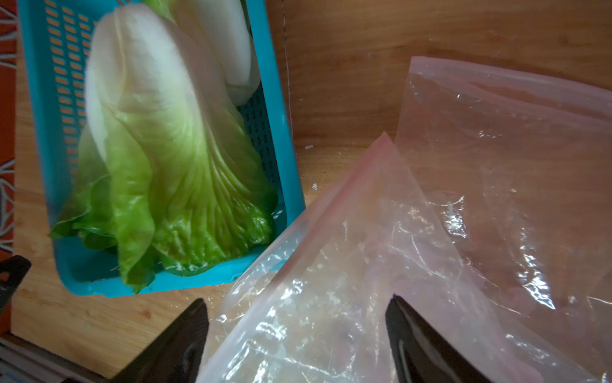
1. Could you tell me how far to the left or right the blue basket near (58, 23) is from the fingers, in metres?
Left: 0.247 metres
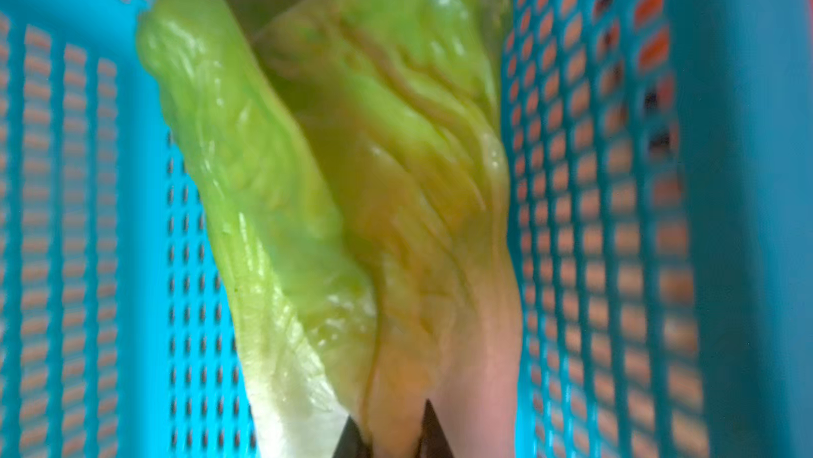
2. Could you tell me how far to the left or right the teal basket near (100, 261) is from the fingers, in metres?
Left: 0.150 metres
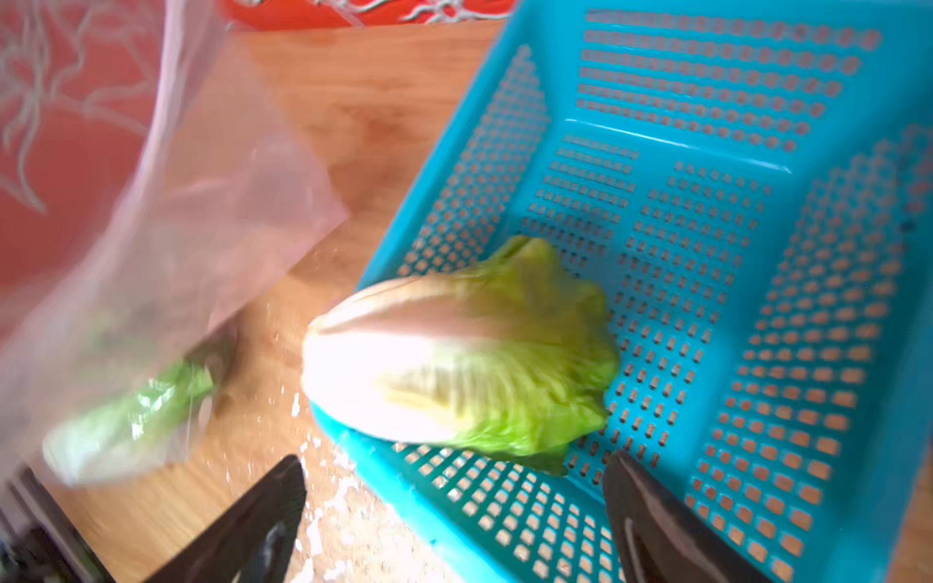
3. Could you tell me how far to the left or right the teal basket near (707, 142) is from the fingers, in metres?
Right: 0.207 metres
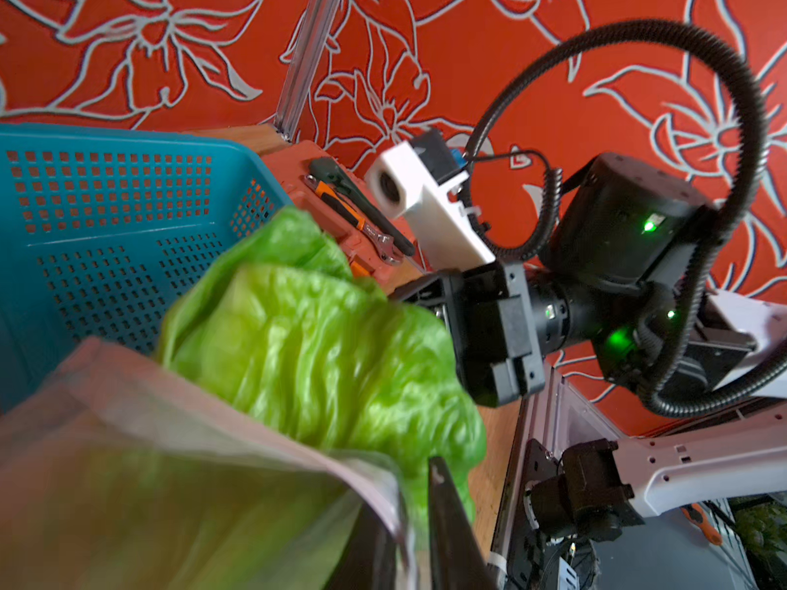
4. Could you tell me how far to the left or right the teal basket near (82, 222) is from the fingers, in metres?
Left: 0.345 metres
